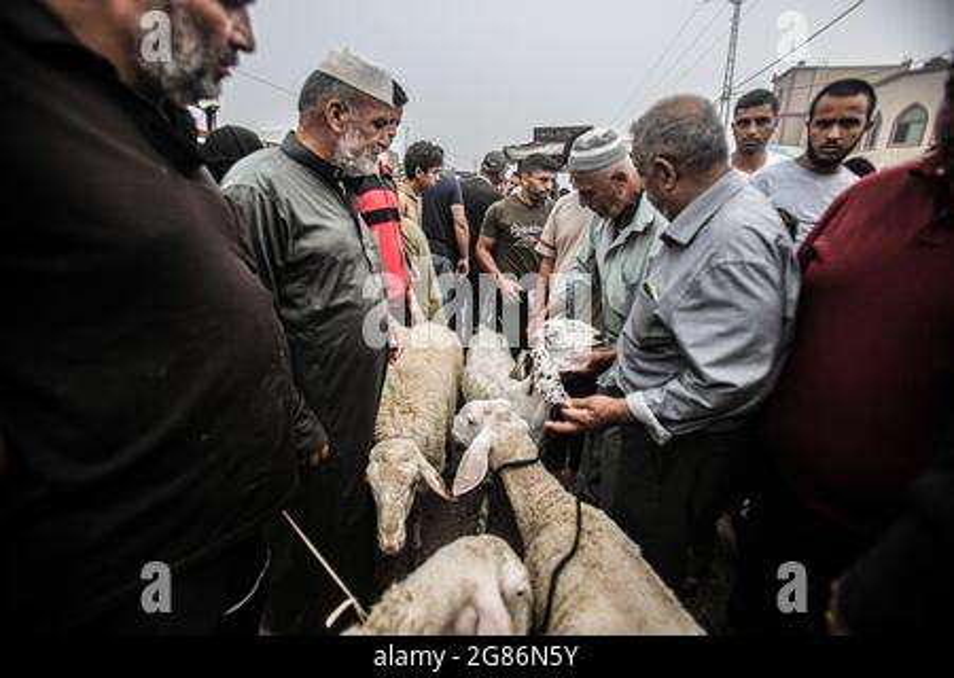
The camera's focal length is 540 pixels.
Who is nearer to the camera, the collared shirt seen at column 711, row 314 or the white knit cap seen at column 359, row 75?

collared shirt

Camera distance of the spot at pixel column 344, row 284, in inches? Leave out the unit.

55

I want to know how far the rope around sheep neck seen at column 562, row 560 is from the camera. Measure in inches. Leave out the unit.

47

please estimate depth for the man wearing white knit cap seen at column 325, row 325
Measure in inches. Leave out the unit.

54

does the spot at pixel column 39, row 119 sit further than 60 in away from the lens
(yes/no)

no

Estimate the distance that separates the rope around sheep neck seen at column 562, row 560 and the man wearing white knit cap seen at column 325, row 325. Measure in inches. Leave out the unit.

31

